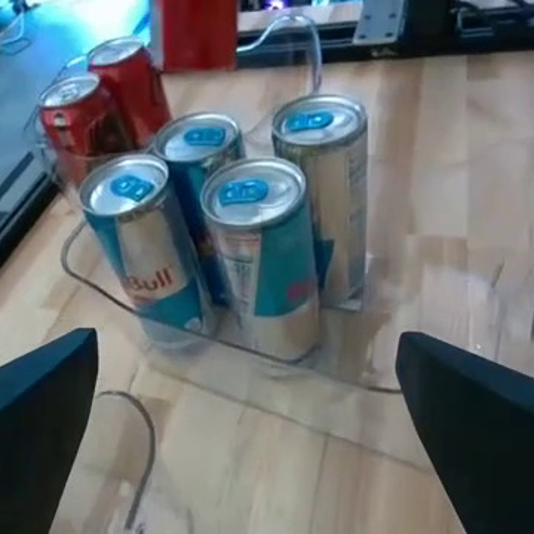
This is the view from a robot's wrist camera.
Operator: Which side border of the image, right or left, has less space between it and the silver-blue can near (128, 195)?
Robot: Left.
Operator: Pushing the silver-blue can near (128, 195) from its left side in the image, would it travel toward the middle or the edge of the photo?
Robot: The middle.
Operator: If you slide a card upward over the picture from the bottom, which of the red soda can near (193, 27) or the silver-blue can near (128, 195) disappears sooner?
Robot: The silver-blue can.
